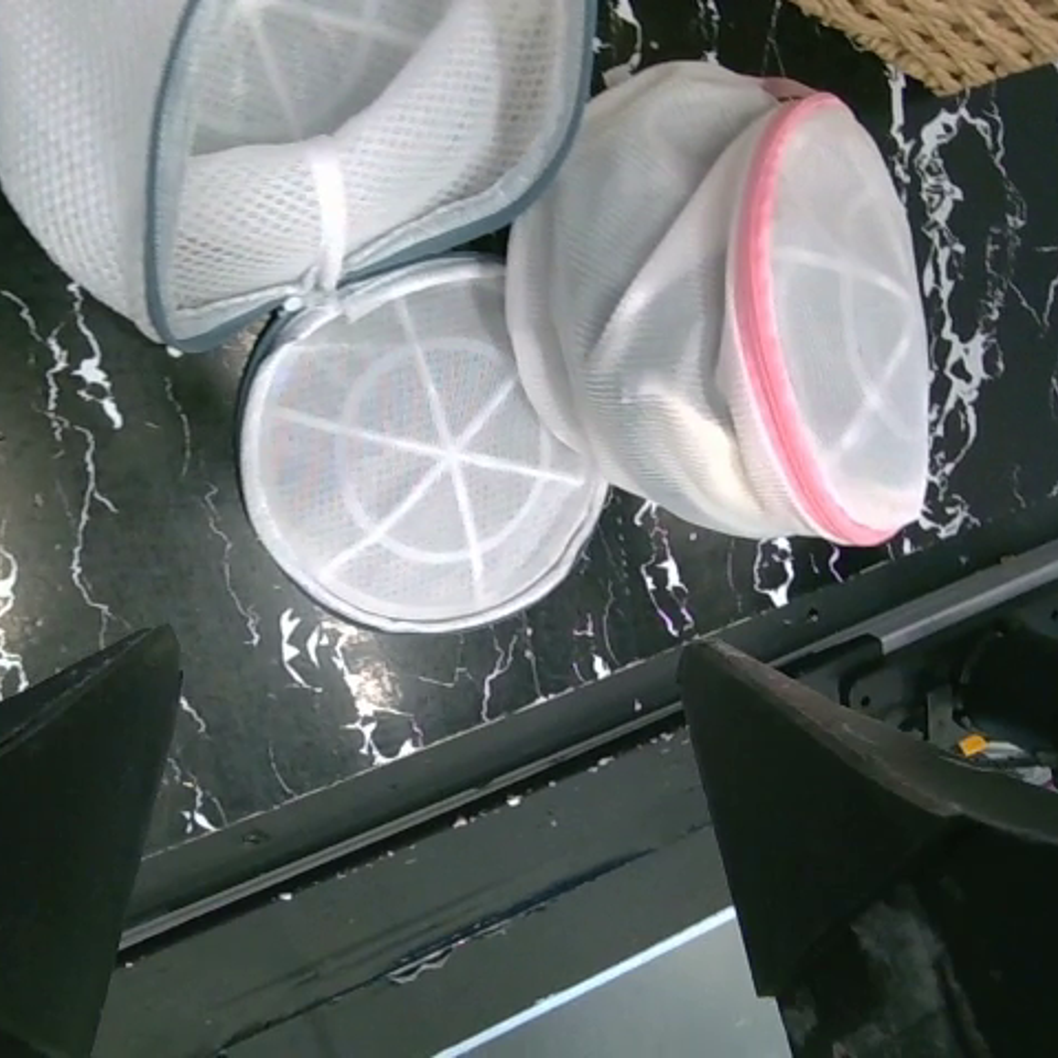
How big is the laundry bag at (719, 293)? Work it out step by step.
Actual size ≈ 15.9 cm
Opposite edges: (712, 528), (726, 72)
Apparent size = √((726 - 712)² + (528 - 72)²) = 456 px
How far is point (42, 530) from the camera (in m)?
0.316
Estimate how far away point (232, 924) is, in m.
0.375
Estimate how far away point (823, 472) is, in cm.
27.4
